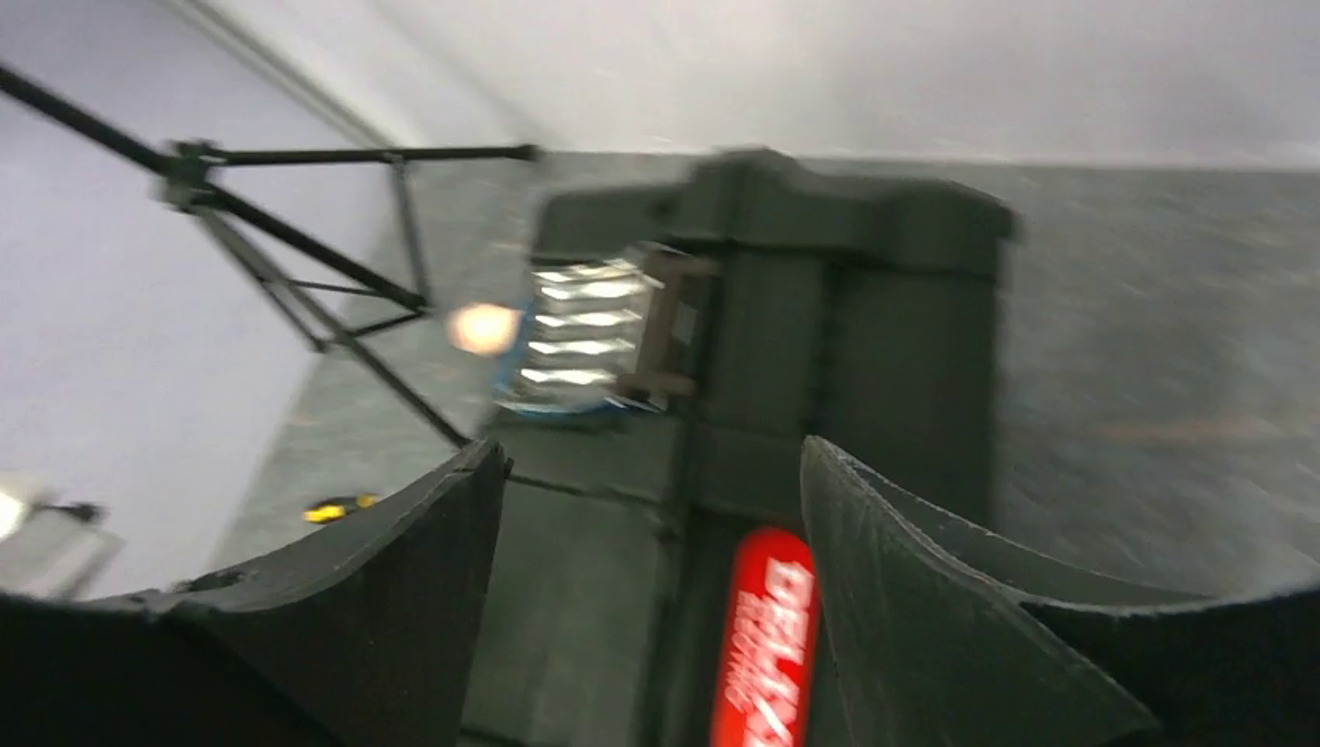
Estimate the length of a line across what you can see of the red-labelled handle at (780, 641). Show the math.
Physical span ~ 2.8 cm
Edge pixels: (725, 635), (815, 646)
Apparent span = sqrt((815 - 725)**2 + (646 - 635)**2) = 91 px
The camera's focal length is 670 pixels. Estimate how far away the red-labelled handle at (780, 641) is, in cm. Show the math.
Depth = focal length * physical span / apparent span = 670 * 2.8 / 91 = 20.6 cm
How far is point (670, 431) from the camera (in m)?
0.23
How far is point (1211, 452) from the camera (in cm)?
33.0
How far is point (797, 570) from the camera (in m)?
0.22
